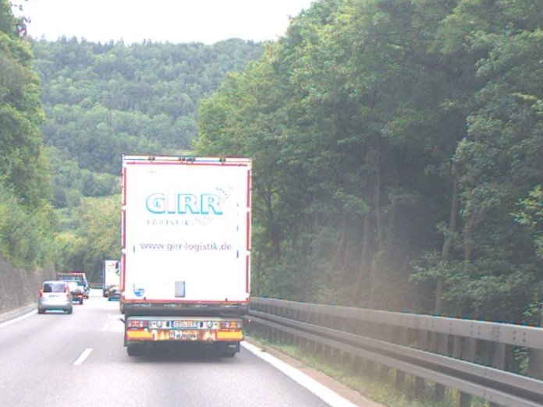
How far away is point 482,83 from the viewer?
2902cm

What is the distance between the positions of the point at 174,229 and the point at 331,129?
22814 mm

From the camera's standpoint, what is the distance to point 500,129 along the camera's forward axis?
28.3 meters

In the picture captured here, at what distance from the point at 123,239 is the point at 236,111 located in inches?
1525

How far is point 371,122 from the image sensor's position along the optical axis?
133ft

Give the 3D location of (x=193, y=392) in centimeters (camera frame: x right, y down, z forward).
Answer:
(-116, 270, 1870)

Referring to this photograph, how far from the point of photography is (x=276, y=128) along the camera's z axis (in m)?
58.2

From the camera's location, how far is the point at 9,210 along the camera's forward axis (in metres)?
66.0

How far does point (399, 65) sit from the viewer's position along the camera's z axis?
34.3m

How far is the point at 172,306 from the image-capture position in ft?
78.8

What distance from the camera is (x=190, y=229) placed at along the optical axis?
24.2 m

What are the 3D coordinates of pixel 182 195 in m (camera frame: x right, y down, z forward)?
(-1.70, -0.15, 24.21)

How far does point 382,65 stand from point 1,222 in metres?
33.9

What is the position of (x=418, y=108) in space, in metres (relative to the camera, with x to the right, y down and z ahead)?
(3.92, -2.41, 34.02)

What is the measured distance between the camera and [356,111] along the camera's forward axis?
1623 inches

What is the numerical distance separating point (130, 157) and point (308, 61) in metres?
21.7

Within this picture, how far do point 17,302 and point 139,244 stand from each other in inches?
1850

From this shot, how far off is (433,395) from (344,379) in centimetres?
413
